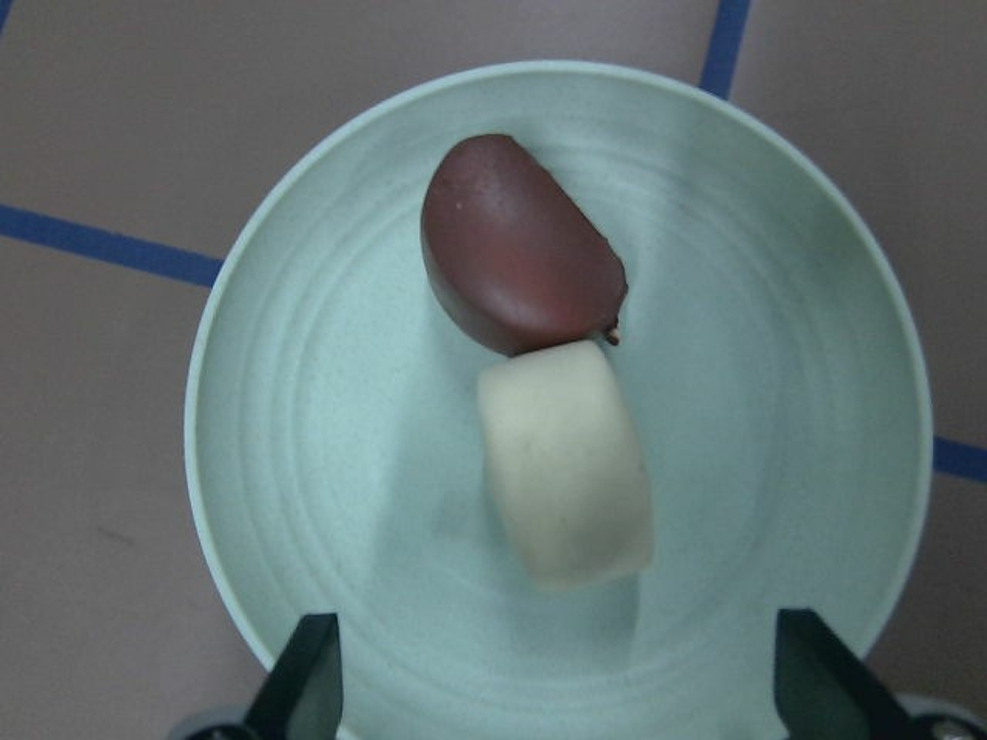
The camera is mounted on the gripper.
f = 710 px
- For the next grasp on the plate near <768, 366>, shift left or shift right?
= right
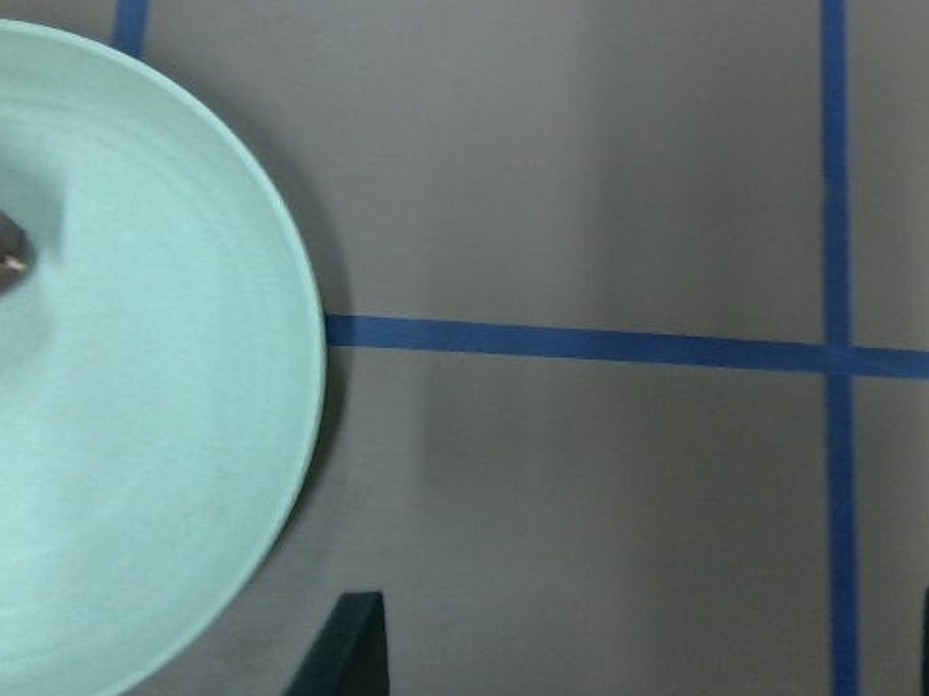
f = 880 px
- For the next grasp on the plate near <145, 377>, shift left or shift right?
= left
